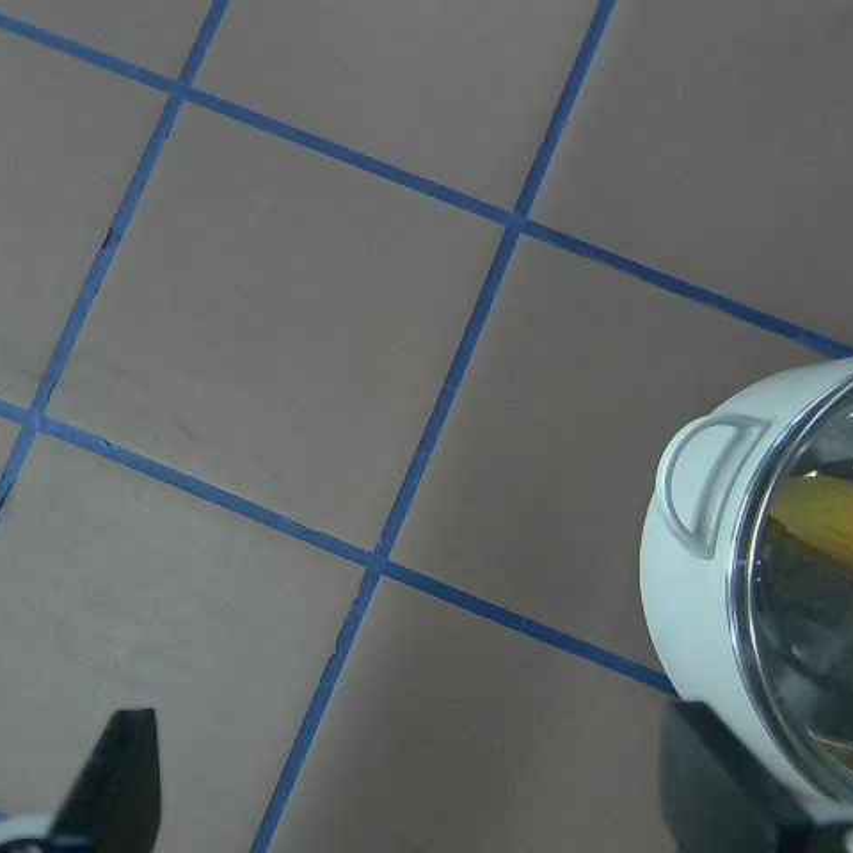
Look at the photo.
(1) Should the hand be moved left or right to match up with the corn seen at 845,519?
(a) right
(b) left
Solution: a
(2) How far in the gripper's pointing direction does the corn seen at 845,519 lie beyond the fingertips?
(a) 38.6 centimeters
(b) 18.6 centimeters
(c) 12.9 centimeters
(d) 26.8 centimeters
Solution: d
